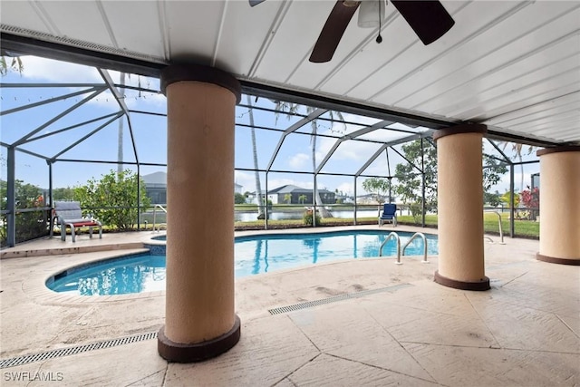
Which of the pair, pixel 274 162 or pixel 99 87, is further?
pixel 274 162

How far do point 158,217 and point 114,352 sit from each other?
7421 millimetres

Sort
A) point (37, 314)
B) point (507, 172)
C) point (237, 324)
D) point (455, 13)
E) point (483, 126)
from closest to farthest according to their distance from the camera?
point (455, 13), point (237, 324), point (37, 314), point (483, 126), point (507, 172)

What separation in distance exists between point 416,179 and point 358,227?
10.5ft

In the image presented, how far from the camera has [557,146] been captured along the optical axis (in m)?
4.57

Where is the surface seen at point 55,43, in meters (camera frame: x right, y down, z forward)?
(-1.49, -0.96, 1.63)

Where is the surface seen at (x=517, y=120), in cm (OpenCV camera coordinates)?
(295, -94, 333)

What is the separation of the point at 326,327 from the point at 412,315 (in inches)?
37.2

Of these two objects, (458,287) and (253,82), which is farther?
(458,287)

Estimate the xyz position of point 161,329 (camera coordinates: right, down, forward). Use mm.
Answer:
(-1031, 1093, 2061)

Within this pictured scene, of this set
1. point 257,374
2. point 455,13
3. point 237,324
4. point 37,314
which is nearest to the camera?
point 455,13

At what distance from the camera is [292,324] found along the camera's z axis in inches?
96.4

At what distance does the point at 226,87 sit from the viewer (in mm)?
1995

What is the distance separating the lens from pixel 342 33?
1361mm

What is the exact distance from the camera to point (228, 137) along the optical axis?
206 centimetres

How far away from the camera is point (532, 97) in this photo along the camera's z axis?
2562mm

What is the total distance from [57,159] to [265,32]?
338 inches

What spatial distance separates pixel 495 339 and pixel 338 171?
28.4 ft

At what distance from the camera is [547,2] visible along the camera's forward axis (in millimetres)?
1361

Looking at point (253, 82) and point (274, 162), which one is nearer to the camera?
point (253, 82)

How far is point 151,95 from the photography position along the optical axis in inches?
262

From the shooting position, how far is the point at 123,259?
5625 mm

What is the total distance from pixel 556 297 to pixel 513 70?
2875mm
